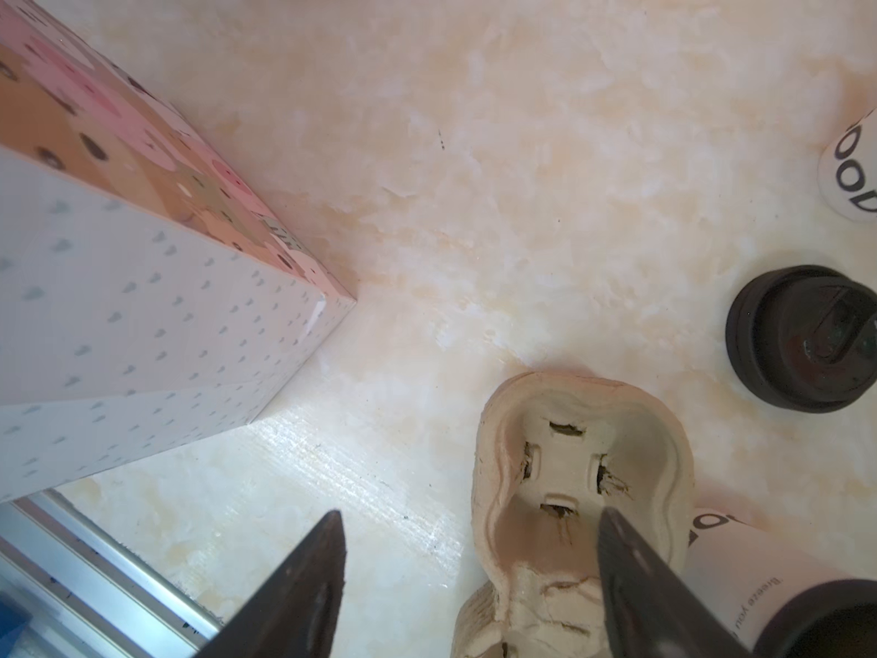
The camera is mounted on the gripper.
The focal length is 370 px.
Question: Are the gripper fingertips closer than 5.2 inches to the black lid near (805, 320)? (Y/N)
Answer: N

